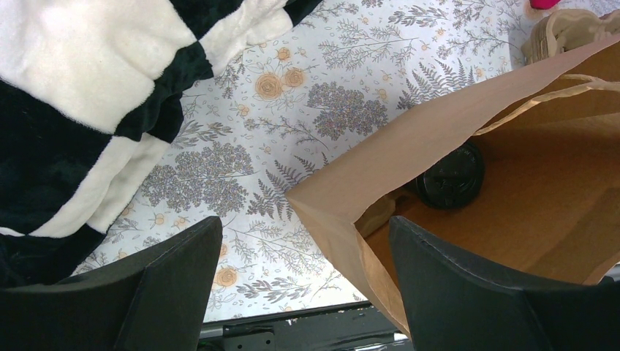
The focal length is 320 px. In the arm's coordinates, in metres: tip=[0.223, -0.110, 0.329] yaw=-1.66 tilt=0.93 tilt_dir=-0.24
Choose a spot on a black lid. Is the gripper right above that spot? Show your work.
Black lid: at (448, 186)
Where the gripper would land: (266, 200)
Offset right in the image ~ 0.205 m
Offset up in the image ~ 0.020 m
Image right, in the arm's axes = (cos(yaw), sin(yaw)) = (cos(-1.66), sin(-1.66)) = (-0.089, -0.996)
Image up, in the arm's axes = (-sin(yaw), cos(yaw)) = (0.996, -0.089)
Move = offset right * image right + offset up * image up = 0.205 * (-0.089, -0.996) + 0.020 * (0.996, -0.089) = (0.002, -0.206) m
New position = tip + move = (0.223, -0.110) + (0.002, -0.206) = (0.225, -0.316) m
Length of the move = sqrt(0.002**2 + (-0.206)**2) = 0.206 m
Lined up (within 0.02 m)? 0.206 >= 0.02, so no
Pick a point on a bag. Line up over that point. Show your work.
Bag: at (539, 223)
Where the gripper would land: (266, 200)
Offset right in the image ~ 0.230 m
Offset up in the image ~ -0.016 m
Image right, in the arm's axes = (cos(yaw), sin(yaw)) = (cos(-1.66), sin(-1.66)) = (-0.089, -0.996)
Image up, in the arm's axes = (-sin(yaw), cos(yaw)) = (0.996, -0.089)
Move = offset right * image right + offset up * image up = 0.230 * (-0.089, -0.996) + (-0.016) * (0.996, -0.089) = (-0.036, -0.228) m
New position = tip + move = (0.223, -0.110) + (-0.036, -0.228) = (0.187, -0.338) m
Length of the move = sqrt((-0.036)**2 + (-0.228)**2) = 0.231 m
Already lined up (within 0.02 m)? 0.231 >= 0.02, so no
